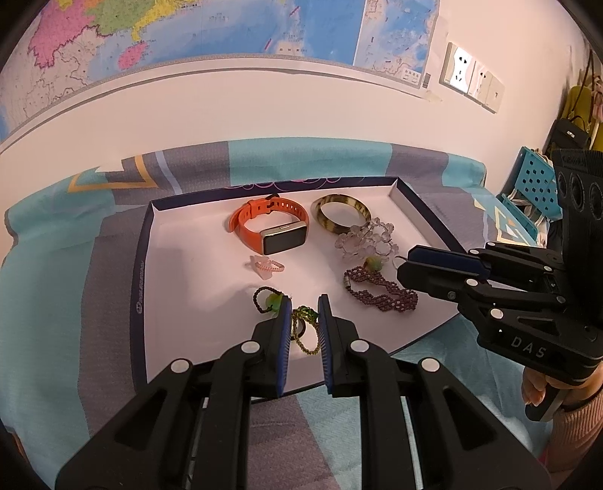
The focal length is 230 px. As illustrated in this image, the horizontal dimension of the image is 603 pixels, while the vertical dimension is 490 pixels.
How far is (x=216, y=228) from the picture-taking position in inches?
8.38

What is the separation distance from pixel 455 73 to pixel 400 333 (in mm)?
438

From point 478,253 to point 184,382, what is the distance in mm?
181

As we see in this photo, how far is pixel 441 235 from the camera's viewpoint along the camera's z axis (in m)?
0.230

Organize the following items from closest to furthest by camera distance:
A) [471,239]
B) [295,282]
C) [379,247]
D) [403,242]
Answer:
[295,282], [379,247], [403,242], [471,239]

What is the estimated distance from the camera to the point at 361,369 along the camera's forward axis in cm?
6.9

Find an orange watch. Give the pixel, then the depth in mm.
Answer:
(271, 230), 188 mm

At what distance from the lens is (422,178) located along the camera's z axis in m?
0.399

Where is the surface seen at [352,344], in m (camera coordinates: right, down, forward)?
(0.018, 0.037, 0.078)

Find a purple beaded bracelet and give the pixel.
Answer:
(381, 294)

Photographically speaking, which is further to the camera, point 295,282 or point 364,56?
point 364,56

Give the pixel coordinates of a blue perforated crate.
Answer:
[534,185]

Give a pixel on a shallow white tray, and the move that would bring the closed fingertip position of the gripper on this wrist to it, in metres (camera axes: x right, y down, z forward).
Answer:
[145, 264], offset (-0.126, -0.018, 0.024)

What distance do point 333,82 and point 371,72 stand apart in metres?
0.063

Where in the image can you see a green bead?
(270, 299)

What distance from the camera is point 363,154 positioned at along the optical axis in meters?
0.326

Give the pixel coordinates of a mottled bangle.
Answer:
(341, 213)

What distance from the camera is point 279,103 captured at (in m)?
0.254

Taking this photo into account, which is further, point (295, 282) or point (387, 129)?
point (387, 129)

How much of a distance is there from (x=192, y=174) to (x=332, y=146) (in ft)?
0.637

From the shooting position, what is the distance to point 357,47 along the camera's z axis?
0.217 meters

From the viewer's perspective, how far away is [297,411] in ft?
0.394

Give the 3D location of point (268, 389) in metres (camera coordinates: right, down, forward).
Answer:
(-0.012, 0.049, 0.066)
